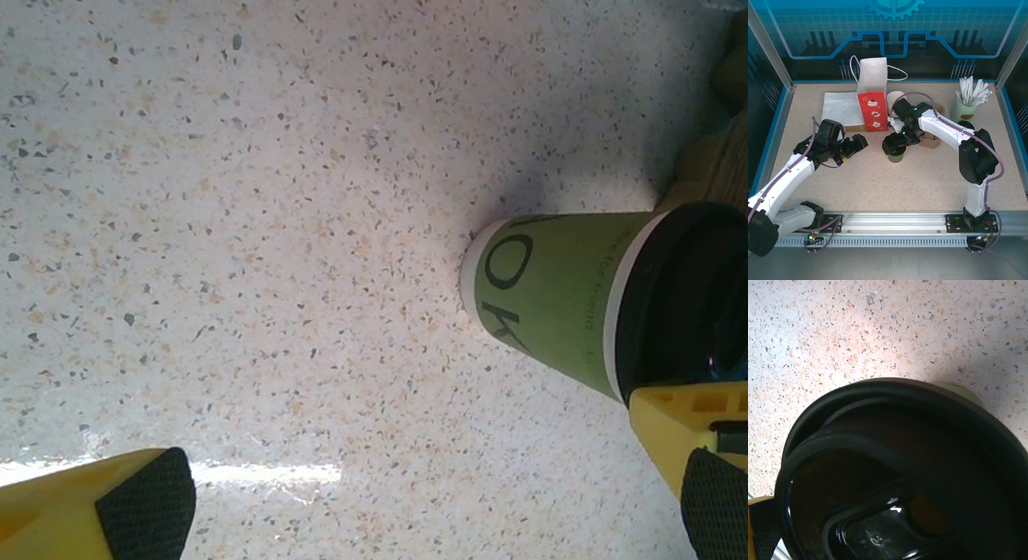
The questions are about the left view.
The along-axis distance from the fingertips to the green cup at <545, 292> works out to 12.7 centimetres.
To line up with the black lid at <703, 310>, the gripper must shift right.
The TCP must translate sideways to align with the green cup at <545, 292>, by 4.2 centimetres right.
